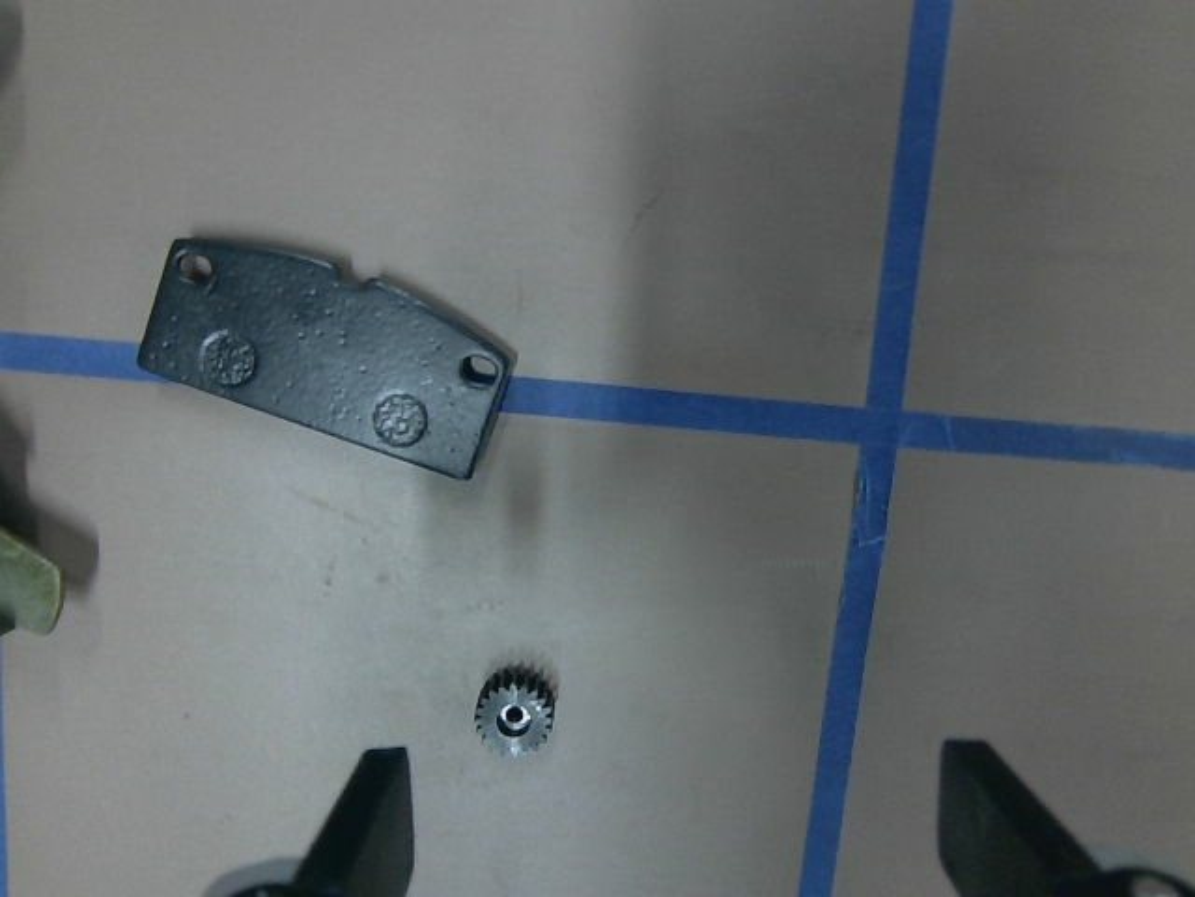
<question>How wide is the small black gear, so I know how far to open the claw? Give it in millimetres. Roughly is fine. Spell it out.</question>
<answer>Twenty-two millimetres</answer>
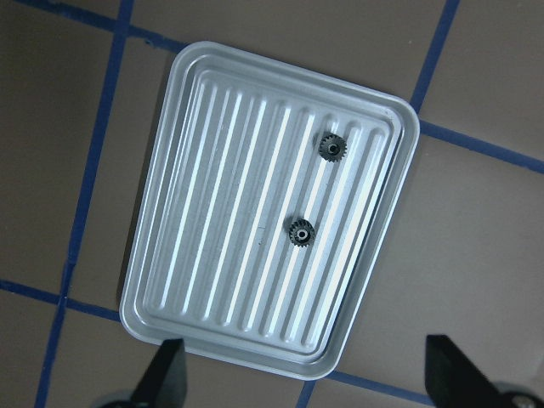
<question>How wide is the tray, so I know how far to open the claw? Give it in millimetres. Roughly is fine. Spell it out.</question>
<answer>Two hundred one millimetres</answer>
